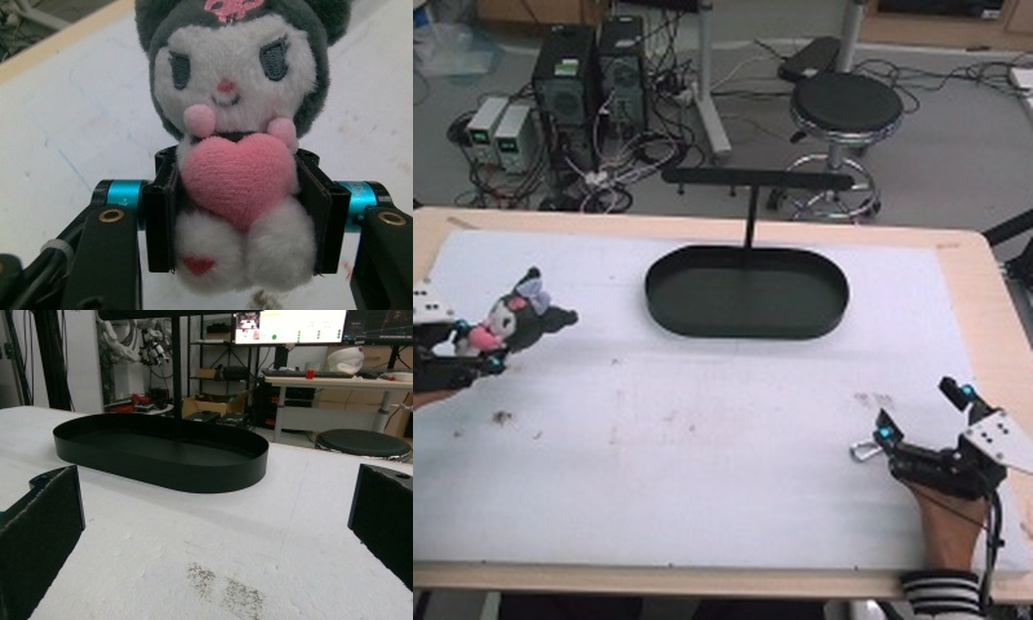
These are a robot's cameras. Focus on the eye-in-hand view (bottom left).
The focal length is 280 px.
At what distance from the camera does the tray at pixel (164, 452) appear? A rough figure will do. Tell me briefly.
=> The camera is 0.4 m from the tray at pixel (164, 452).
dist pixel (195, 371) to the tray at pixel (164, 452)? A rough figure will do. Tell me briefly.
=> 2.9 m
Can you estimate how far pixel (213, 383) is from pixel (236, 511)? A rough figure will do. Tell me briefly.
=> Around 3.1 m, point to point.
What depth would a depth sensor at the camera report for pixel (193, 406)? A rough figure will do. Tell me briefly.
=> Somewhere near 2.6 m.
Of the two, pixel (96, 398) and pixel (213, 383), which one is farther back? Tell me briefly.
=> Looks like pixel (213, 383).
